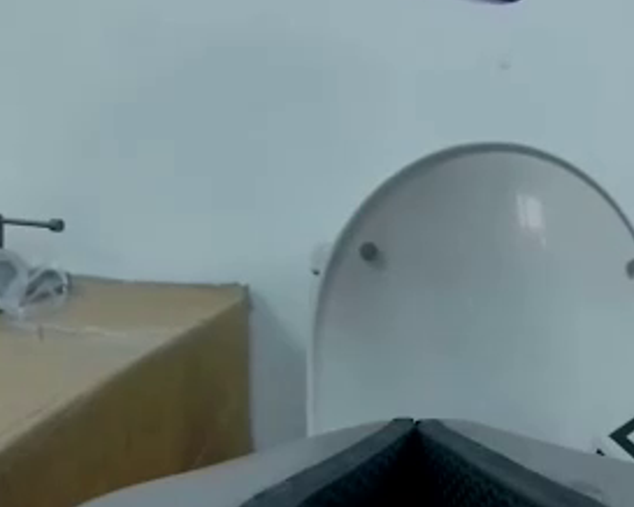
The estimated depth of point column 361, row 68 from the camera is 49.0cm.
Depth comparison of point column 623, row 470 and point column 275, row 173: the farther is point column 275, row 173.
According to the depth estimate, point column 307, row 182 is 49.5cm from the camera.
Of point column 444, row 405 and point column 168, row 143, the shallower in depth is point column 444, row 405.
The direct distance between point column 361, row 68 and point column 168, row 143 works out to 30.2cm.
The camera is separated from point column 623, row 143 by 47.6cm.
